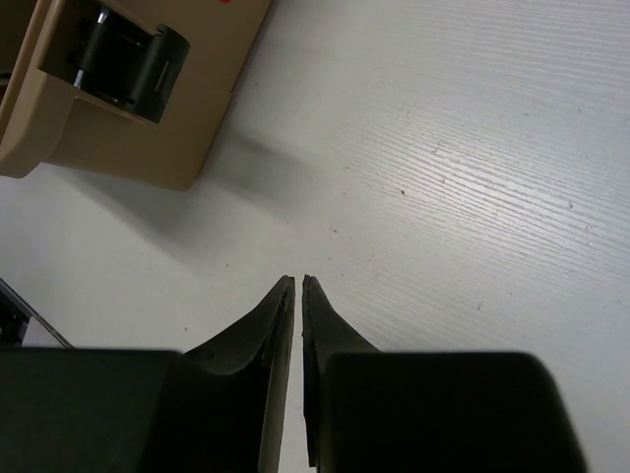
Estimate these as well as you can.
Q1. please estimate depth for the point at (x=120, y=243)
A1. Roughly 42.3 cm.

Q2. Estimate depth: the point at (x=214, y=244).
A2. Around 36.5 cm.

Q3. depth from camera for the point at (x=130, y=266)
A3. Approximately 41.3 cm.

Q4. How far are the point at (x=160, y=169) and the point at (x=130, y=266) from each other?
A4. Estimated: 13.8 cm.

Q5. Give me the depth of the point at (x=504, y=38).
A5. About 27.0 cm from the camera.

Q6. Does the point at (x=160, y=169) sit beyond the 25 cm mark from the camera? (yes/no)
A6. Yes.

